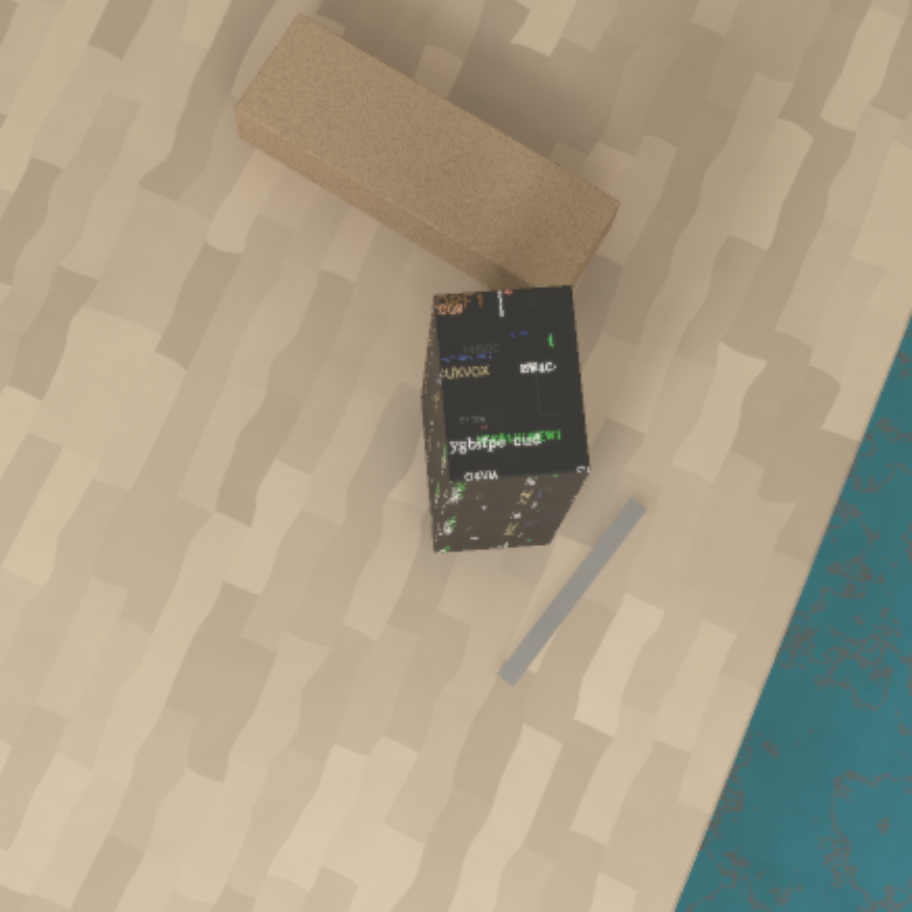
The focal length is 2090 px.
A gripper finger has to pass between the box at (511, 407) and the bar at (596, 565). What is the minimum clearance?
2.1 centimeters
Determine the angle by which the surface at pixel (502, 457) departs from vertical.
90 degrees
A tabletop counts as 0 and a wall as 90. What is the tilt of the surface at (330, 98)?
0 degrees
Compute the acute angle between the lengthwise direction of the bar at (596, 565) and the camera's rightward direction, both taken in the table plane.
53 degrees
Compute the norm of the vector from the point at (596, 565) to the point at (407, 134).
26.9 centimeters
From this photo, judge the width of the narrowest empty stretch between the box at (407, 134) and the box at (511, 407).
4.1 centimeters
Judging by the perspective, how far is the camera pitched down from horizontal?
78 degrees
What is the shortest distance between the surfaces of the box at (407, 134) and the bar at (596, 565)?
11.2 centimeters
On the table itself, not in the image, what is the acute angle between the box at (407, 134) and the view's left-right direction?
32 degrees
